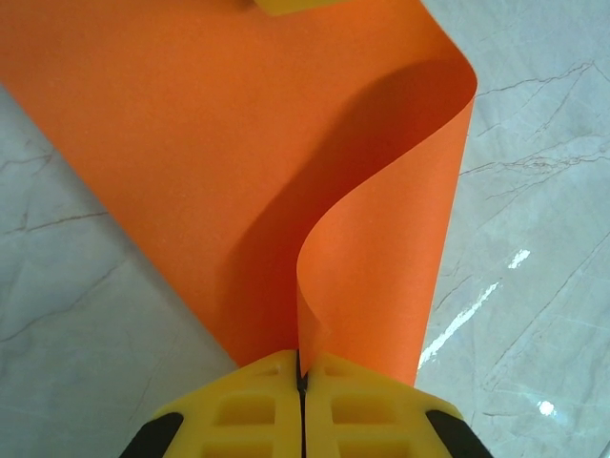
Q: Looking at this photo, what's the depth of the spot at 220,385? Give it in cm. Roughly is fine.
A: 7cm
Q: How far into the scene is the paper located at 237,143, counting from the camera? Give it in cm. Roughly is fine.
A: 8cm
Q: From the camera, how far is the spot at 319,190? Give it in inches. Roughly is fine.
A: 4in
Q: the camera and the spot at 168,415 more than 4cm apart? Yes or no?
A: yes
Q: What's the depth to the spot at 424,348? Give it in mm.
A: 119mm
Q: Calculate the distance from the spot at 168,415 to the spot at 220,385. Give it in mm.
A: 12mm
